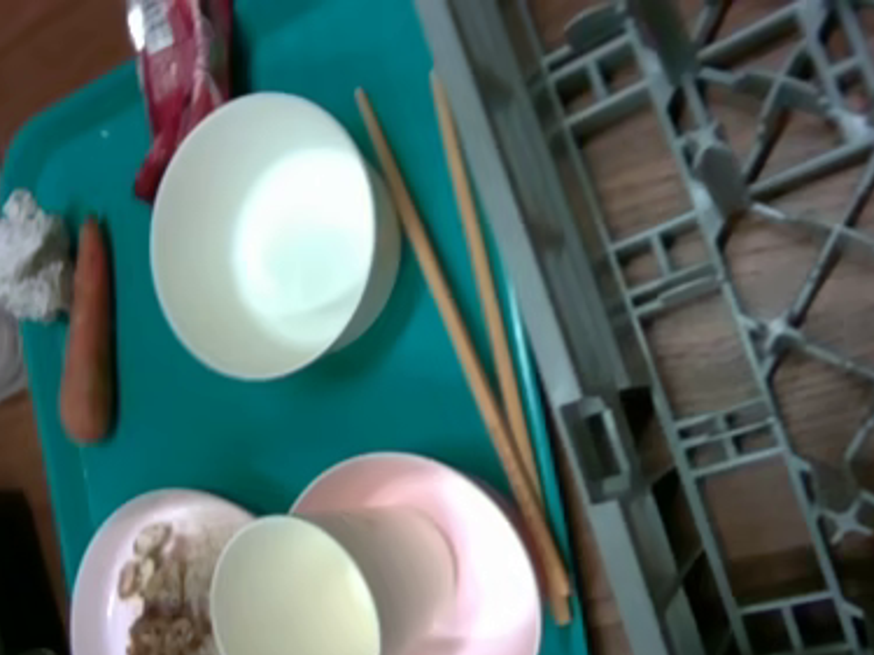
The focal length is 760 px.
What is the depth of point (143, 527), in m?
0.415
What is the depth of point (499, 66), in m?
0.254
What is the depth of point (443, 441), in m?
0.339
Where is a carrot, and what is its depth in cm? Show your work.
Position in the image: (89, 388)
Edge pixels: (82, 442), (103, 235)
Apparent size = √((103 - 82)² + (442 - 235)²) = 208 px
Real size ≈ 11.4 cm
Depth = focal length × real size / apparent size = 760 × 11.4 / 208 = 41.7 cm
